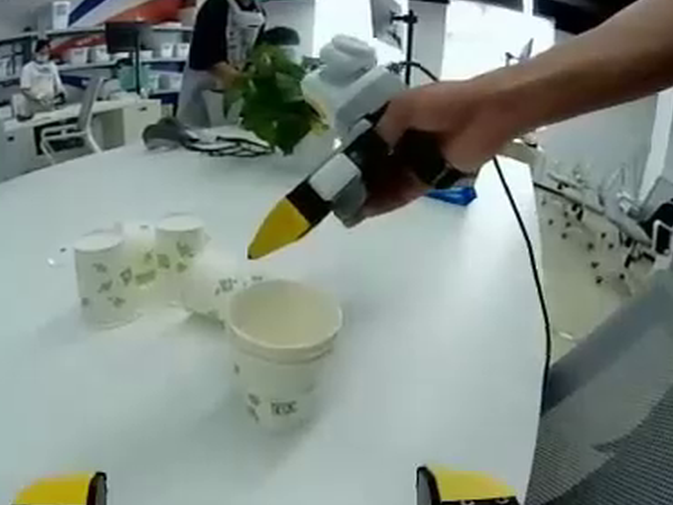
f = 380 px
1. Compute the depth of the point at (62, 141) in camera coordinates.
[A] 2069 millimeters
[B] 1373 millimeters
A
2. depth of the point at (424, 226)
[A] 415 millimeters
[B] 685 millimeters
B
3. How far is the point at (350, 42) from where the picture was taken?
[A] 79 millimeters
[B] 278 millimeters
[C] 148 millimeters
B
4. I'm wondering how far the point at (560, 269) is from the point at (545, 422).
[A] 5335 millimeters
[B] 3073 millimeters
B
5. Estimate how far from the lens the point at (560, 269) is.
[A] 1349 millimeters
[B] 624 millimeters
[C] 2919 millimeters
C
6. Which has more distance from the camera: the point at (497, 421) or the point at (585, 329)?
[A] the point at (585, 329)
[B] the point at (497, 421)
A
